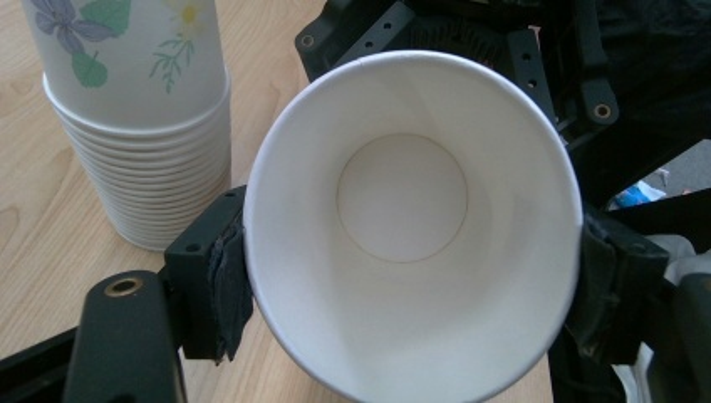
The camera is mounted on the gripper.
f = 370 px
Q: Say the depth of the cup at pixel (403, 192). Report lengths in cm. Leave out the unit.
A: 13.3
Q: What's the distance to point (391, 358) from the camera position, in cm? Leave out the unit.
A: 8.8
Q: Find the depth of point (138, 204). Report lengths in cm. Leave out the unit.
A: 17.9
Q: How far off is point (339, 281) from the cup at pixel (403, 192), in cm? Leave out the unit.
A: 4.3
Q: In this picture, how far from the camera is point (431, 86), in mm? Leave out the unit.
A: 85
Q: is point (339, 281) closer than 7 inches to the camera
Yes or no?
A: yes
